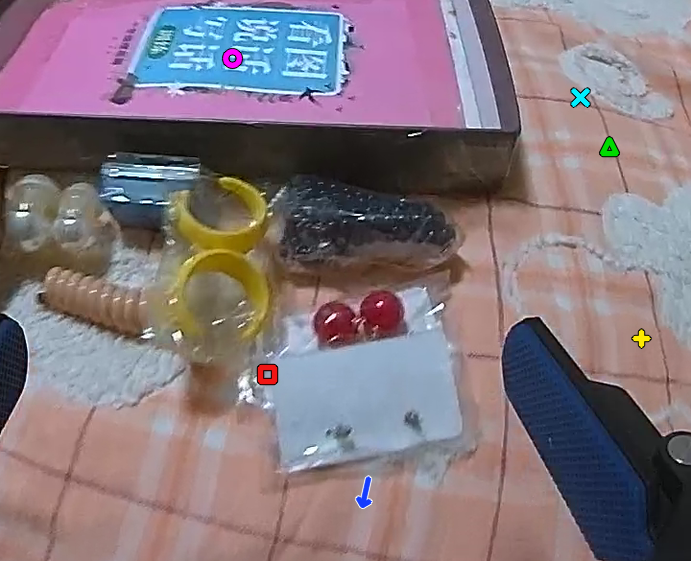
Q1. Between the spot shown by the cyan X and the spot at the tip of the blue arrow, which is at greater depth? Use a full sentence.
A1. Of the two, the spot shown by the cyan X and the spot at the tip of the blue arrow, the farther is the spot shown by the cyan X.

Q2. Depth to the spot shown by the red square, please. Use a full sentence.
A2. The camera sees the spot shown by the red square at a depth of 214 mm.

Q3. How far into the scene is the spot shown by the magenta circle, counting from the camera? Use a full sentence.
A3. Measured from the camera, the spot shown by the magenta circle is 316 mm away.

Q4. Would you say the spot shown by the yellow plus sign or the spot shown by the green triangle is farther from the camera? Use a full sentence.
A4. Out of the spot shown by the yellow plus sign and the spot shown by the green triangle, the one further from the camera is the spot shown by the green triangle.

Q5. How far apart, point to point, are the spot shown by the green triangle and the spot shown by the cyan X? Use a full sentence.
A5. The distance from the spot shown by the green triangle to the spot shown by the cyan X is 41 mm.

